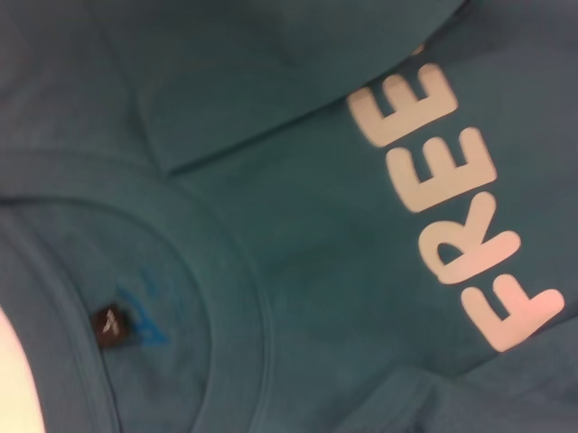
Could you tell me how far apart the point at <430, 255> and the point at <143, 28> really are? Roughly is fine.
about 18 cm

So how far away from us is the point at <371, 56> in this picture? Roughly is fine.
about 28 cm

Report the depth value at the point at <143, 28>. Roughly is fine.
about 28 cm

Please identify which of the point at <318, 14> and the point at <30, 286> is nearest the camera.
the point at <30, 286>

